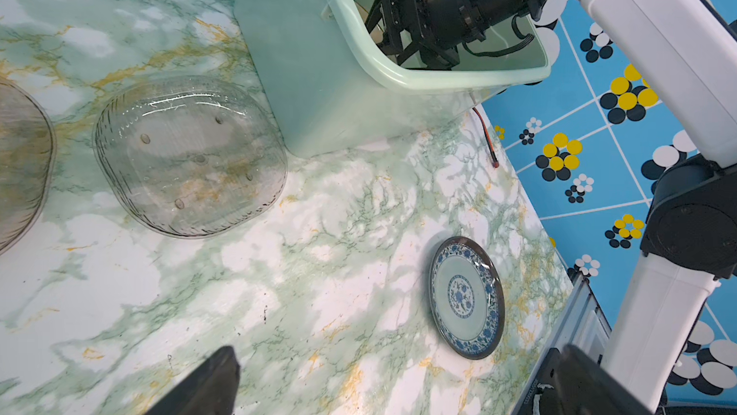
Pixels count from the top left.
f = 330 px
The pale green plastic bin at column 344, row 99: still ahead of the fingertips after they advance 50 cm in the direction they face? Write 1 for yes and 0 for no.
0
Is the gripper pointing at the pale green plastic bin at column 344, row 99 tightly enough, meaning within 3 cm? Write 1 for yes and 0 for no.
0
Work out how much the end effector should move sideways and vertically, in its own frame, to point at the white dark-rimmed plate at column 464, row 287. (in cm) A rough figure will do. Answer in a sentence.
In the gripper's frame, pointing the fingers straight at the white dark-rimmed plate at column 464, row 287 calls for a shift of 11 cm right and 27 cm down.
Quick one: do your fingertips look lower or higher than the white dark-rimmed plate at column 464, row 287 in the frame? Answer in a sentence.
In the frame, the fingertips appear lower than the white dark-rimmed plate at column 464, row 287.
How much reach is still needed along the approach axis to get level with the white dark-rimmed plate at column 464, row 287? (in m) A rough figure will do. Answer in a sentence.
For the fingertips to be even with the white dark-rimmed plate at column 464, row 287, the arm must advance 0.30 m.
